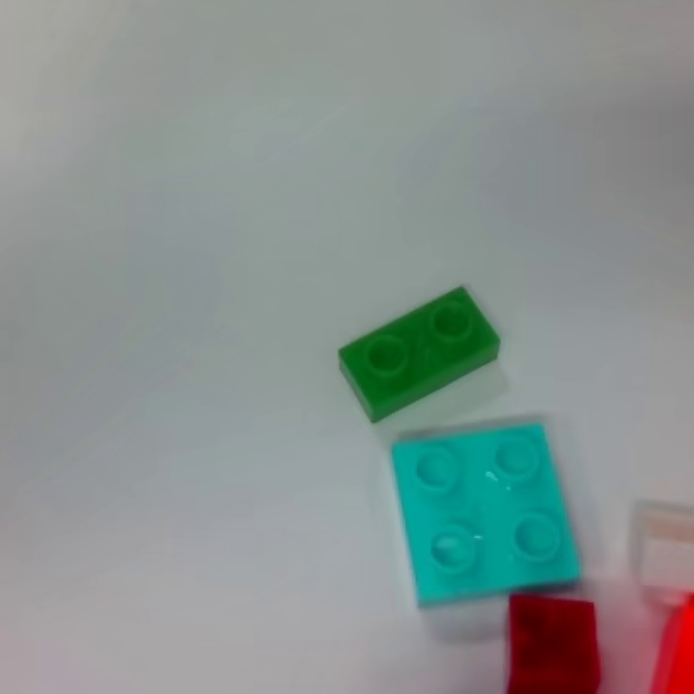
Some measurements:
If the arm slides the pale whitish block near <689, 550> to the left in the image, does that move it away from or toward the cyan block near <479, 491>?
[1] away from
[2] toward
[2]

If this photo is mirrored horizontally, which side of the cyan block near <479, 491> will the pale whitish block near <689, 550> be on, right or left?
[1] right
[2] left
[2]

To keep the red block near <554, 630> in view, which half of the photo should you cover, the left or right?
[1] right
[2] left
[2]

